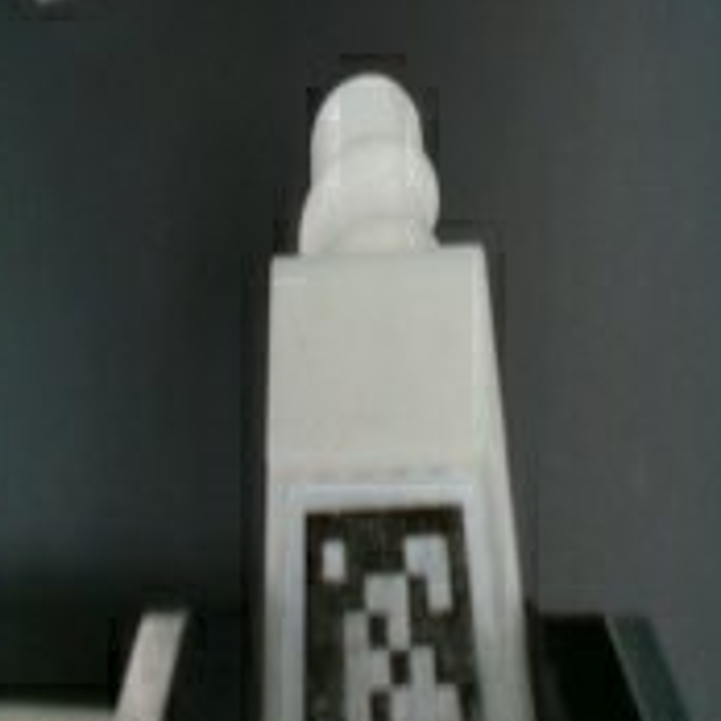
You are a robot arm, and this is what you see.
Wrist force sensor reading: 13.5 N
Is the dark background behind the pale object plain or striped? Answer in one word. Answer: Plain
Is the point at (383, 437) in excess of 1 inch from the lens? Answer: Yes.
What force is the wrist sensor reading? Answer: 13.5 N
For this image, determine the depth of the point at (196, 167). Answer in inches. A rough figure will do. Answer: 6 inches.
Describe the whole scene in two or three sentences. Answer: A pale, blocky object with a rounded, bulging knob on top stands in front of a plain dark grey background. A black and white square-patterned marker is on its front, running off the bottom of the picture. Parts of other light and dark objects show along the lower edge, and the image is rather blurry.
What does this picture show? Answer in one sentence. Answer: It shows a blurry close view of a whitish block with a rounded knob on top and a black and white marker on its front, against a dark background.
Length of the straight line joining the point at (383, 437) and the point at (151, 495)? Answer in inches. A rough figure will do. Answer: 4 inches.
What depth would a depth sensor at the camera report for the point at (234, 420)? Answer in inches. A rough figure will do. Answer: 6 inches.
